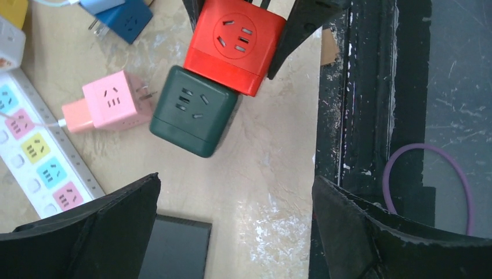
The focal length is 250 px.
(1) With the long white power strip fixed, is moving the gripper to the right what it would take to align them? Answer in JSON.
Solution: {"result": false}
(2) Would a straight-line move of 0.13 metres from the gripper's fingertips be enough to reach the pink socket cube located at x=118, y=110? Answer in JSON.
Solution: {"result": false}
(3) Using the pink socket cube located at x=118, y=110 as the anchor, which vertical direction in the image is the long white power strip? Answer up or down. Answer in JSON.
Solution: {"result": "down"}
